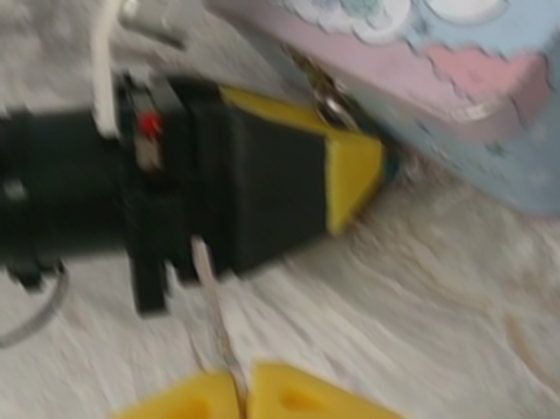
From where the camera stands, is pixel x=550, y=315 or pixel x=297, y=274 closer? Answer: pixel x=550, y=315
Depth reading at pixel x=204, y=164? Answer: 8.4 inches
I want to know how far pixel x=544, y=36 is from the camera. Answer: 6.7 inches
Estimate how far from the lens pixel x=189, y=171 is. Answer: 8.4 inches
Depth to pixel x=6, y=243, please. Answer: 8.0 inches
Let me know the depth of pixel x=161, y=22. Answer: 7.8 inches
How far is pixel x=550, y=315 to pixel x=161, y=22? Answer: 6.0 inches
